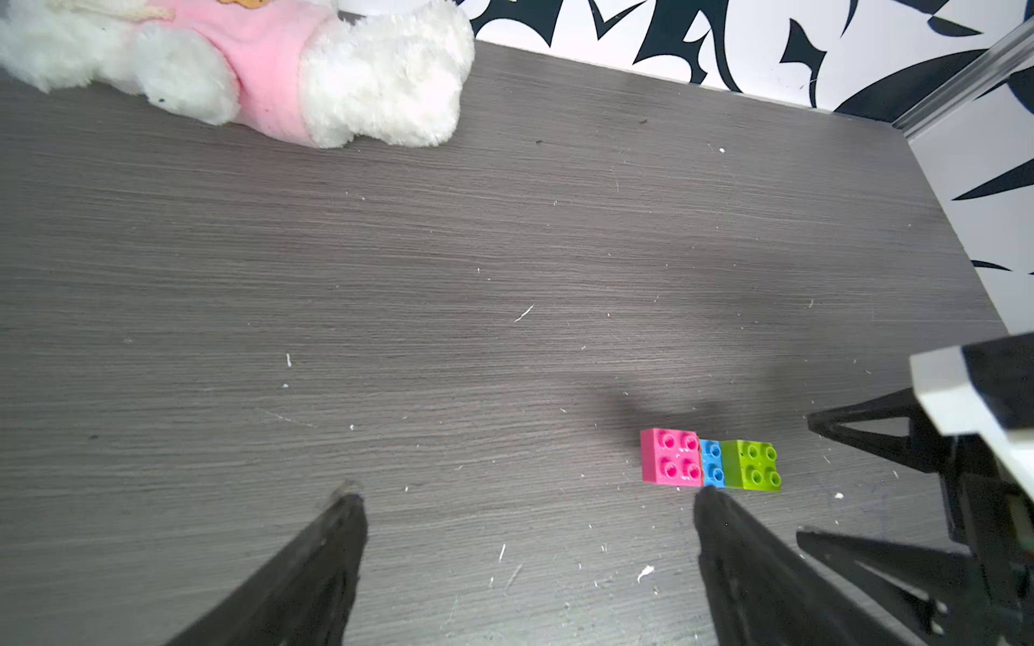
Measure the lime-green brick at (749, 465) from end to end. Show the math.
True size ≈ 3.8 cm
Edge pixels: (722, 465), (775, 465)
Apparent size = 775 - 722 = 53 px
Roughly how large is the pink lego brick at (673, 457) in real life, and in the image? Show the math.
True size ≈ 4.2 cm
Edge pixels: (642, 457), (700, 457)
Apparent size = 700 - 642 = 58 px
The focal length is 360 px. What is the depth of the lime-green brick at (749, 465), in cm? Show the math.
Distance from the camera = focal length · true size / apparent size = 360 · 3.8 / 53 = 25.8 cm
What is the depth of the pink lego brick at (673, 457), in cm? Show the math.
Distance from the camera = focal length · true size / apparent size = 360 · 4.2 / 58 = 26.1 cm
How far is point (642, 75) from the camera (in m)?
0.51
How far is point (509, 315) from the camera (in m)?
0.33
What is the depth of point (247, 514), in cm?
23.3
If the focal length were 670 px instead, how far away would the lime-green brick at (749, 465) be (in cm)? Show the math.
Distance from the camera = focal length · true size / apparent size = 670 · 3.8 / 53 = 48.0 cm
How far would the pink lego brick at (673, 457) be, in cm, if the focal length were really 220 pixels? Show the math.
Distance from the camera = focal length · true size / apparent size = 220 · 4.2 / 58 = 15.9 cm
